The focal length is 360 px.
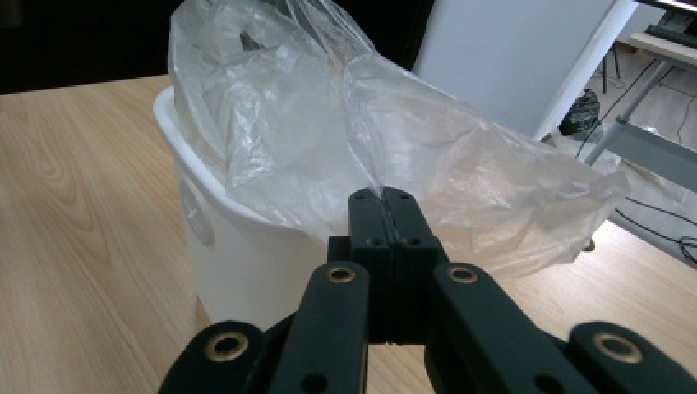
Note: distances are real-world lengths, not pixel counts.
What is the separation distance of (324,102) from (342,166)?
36 millimetres

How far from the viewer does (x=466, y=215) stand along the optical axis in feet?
0.448

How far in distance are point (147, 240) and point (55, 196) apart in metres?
0.099

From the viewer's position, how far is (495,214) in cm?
14.0

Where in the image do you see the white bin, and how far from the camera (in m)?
(239, 253), 0.155 m

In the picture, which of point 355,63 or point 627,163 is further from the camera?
point 627,163

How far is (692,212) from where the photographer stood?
1832mm

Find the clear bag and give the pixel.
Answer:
(329, 123)

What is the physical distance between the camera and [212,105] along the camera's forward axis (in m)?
0.150

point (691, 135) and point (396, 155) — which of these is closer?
point (396, 155)

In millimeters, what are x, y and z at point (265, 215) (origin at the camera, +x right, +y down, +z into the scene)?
(-27, 6, 118)

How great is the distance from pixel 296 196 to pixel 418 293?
0.059 meters

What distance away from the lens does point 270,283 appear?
0.528 ft

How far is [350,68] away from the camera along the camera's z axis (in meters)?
0.163

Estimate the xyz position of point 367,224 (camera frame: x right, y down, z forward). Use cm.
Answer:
(0.5, 0.7, 8.9)

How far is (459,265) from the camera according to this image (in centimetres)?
7.4

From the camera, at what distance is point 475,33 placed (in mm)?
1677

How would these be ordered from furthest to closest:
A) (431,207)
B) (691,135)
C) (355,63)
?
(691,135)
(355,63)
(431,207)

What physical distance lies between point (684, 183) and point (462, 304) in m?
1.988
